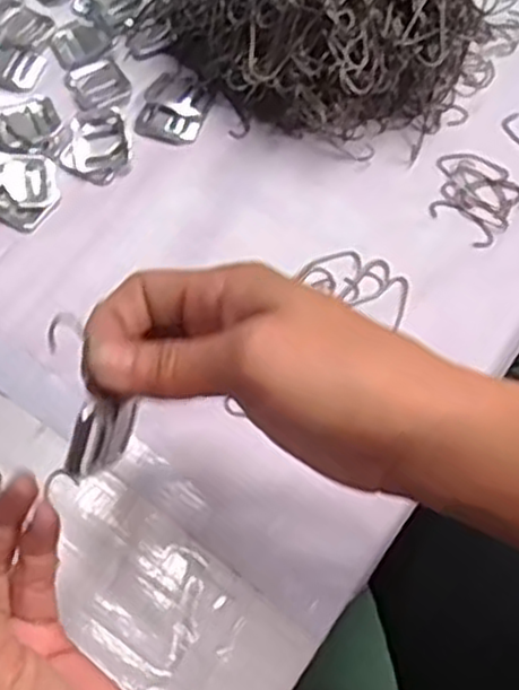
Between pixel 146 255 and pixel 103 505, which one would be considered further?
pixel 146 255

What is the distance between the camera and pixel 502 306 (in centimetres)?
43.7

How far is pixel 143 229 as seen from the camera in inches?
16.78

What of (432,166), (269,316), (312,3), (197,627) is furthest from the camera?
(432,166)

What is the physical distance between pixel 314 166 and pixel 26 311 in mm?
176

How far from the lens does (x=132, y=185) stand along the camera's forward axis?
438mm

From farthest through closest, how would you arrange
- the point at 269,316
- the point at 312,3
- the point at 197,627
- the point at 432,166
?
the point at 432,166
the point at 312,3
the point at 197,627
the point at 269,316

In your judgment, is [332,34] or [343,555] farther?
[332,34]

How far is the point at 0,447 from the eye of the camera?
1.245 ft

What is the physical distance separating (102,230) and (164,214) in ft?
0.112

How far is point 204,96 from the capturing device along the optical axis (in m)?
0.464

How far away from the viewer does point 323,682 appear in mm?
1041

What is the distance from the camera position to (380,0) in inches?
16.77

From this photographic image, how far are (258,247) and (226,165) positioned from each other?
0.055 metres

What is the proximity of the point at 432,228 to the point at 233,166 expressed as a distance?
0.369 ft

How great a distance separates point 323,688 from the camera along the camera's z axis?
40.94 inches

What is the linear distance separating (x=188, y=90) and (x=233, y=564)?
0.260m

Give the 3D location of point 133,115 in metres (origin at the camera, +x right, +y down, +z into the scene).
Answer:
(-0.070, -0.128, 0.457)

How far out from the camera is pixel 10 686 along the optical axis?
9.46 inches

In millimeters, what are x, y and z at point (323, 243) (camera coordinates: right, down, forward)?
(33, -53, 436)

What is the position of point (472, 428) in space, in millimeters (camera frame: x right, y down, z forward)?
(62, 25, 247)

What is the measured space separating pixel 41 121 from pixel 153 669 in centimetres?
28.7

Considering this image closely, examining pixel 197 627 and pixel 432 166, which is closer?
pixel 197 627
